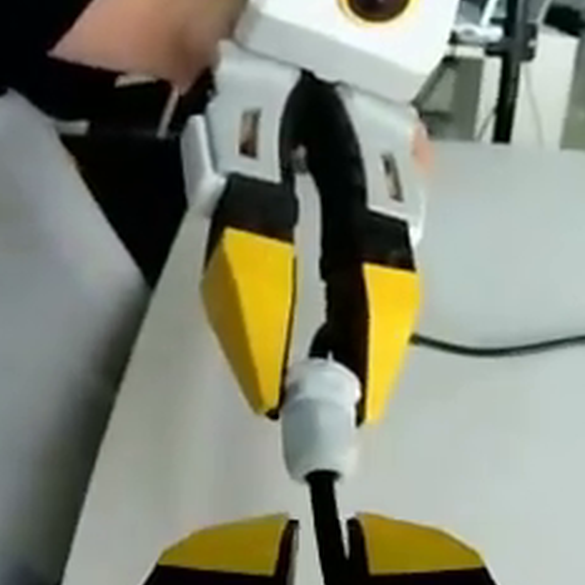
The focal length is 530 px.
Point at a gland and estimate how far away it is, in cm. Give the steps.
Position in the image: (320, 418)
Opposite edges: (279, 419), (355, 419)
Size in the image = 355 - 279 = 76 px
Actual size ≈ 1.9 cm
Distance = focal length * actual size / size in the image = 530 * 1.9 / 76 = 13.2 cm
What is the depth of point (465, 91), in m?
2.017
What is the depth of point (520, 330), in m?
0.350
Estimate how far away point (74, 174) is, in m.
0.377
